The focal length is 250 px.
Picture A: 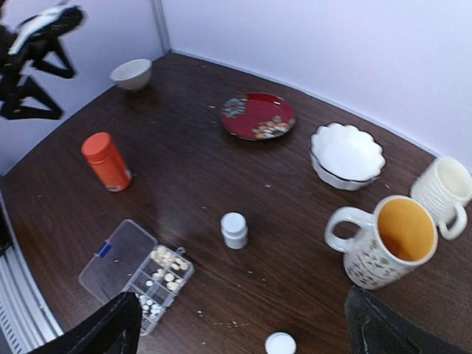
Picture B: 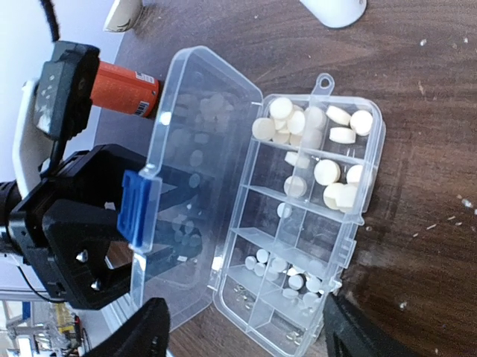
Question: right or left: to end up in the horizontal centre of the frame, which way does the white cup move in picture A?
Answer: left

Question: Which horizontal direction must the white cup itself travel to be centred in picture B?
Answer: left

